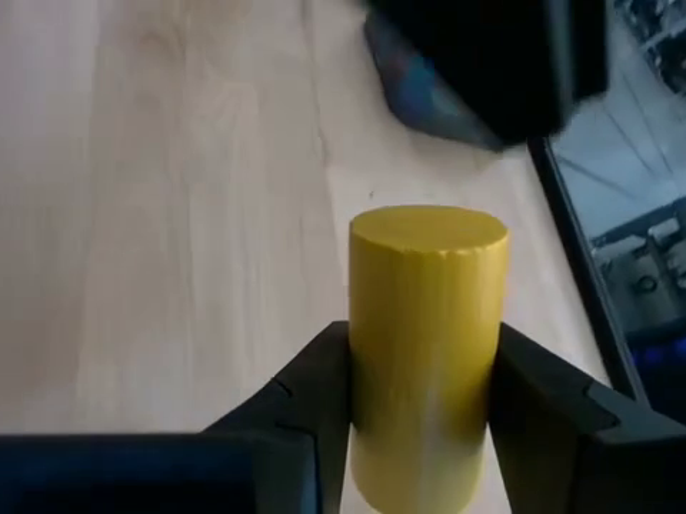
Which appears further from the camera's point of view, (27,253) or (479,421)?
(27,253)

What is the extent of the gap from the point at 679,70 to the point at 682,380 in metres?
3.275

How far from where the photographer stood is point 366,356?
0.283 feet

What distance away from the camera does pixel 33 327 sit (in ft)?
0.607

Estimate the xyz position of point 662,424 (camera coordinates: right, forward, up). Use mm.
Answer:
(42, 58, -22)

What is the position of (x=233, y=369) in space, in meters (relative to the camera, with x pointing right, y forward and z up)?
(-0.052, 0.225, -0.054)

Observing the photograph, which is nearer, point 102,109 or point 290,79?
point 102,109

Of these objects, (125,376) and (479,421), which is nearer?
(479,421)

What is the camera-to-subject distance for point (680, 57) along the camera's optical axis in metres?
3.891

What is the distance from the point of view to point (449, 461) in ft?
0.296

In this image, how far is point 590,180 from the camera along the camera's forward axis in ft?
9.310

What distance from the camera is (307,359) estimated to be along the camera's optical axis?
3.23 inches

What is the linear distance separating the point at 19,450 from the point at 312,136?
0.993ft

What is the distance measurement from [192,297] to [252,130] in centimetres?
11.9

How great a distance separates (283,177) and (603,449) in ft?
0.846

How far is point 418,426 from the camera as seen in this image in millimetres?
87

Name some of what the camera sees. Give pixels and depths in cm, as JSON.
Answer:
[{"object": "yellow cylinder", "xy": [426, 336], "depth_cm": 8.0}]

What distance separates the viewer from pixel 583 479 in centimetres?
5.7
